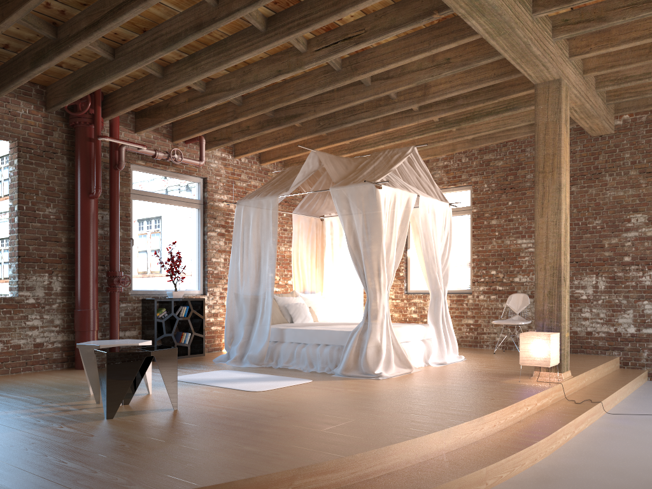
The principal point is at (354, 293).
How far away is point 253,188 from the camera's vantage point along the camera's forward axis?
30.8ft

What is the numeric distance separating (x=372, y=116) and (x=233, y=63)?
90.7 inches

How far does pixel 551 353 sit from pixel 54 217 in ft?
19.3

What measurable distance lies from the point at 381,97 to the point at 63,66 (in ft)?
12.3

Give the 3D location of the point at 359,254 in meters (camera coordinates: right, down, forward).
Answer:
(0.06, -0.44, 6.33)

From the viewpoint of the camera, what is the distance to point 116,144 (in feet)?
23.4

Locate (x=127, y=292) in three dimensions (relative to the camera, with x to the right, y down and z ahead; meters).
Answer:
(-3.03, -0.01, 7.53)

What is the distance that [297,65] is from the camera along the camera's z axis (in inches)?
232

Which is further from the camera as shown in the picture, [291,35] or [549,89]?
[549,89]

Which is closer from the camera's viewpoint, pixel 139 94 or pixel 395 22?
pixel 395 22

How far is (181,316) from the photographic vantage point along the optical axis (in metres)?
7.88

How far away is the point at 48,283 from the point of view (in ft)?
22.0

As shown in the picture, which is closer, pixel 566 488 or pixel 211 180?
pixel 566 488

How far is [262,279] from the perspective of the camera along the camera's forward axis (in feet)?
23.2

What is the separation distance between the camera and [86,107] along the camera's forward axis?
21.7 ft

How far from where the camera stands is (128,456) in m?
3.14

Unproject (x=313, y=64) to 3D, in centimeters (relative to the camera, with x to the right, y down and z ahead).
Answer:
(-43, -236, 579)

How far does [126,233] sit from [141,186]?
0.75 meters

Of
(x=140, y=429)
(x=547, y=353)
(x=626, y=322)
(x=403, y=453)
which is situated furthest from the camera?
(x=626, y=322)

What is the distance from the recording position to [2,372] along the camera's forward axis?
6.29m

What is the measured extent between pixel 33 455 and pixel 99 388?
1.52m

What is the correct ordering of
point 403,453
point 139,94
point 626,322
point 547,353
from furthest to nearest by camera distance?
point 626,322
point 139,94
point 547,353
point 403,453

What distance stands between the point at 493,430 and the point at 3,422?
11.7ft
